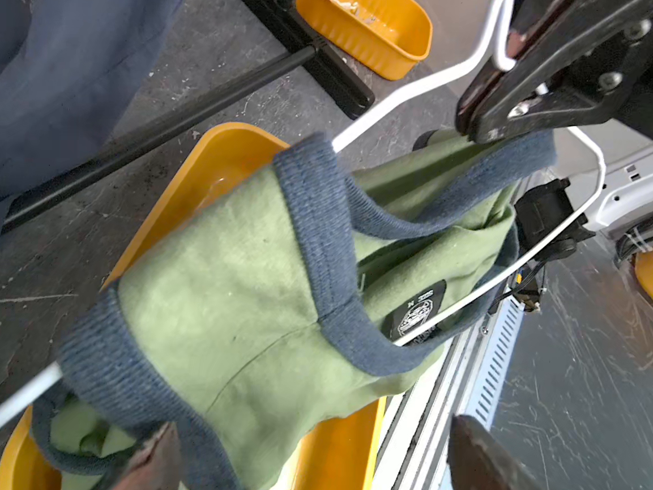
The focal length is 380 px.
[INFO] the surface at <508, 432> camera range: 19 inches
[INFO] the surface at <308, 168> camera range: 4 inches
[INFO] the surface at <130, 54> camera range: 10 inches
[INFO] the surface at <503, 407> camera range: 20 inches
[INFO] the surface at <649, 7> camera range: 5 inches
[INFO] the surface at <554, 281> camera range: 26 inches
[INFO] the surface at <176, 309> distance from lens: 4 inches
